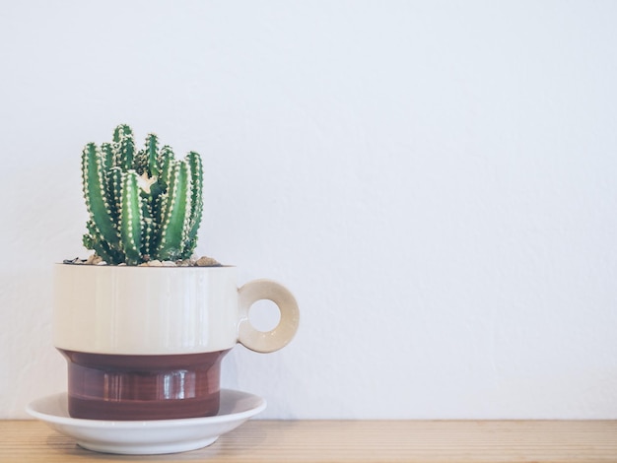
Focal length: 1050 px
Camera distance of the green cactus at 141,200, in cm?
Answer:
approximately 54.8 cm
depth check: the spot at 489,202 beyond the white saucer? Reply YES or NO.
Answer:
YES
Compute the norm of the vector from the white ceramic cup at 164,309 to the white saucer at 148,429. [cm]
Answer:
approximately 5.9 cm
How far is the green cactus at 141,200 located from the plant in cup at 151,305, in cm?
Answer:
approximately 5.9 cm
Of the two, the plant in cup at 151,305 and the spot at 10,313, which one is farther back?
Answer:
the spot at 10,313
Work out whether the spot at 351,24 or the white ceramic cup at 164,309 is the more distant one.
Answer:
the spot at 351,24
Give me the range from the camera to the spot at 534,78. [cm]
Answer:
approximately 66.2 cm
What's the straight distance from the spot at 351,24 over to the spot at 10,313, in cm?
Answer:
approximately 27.3 cm
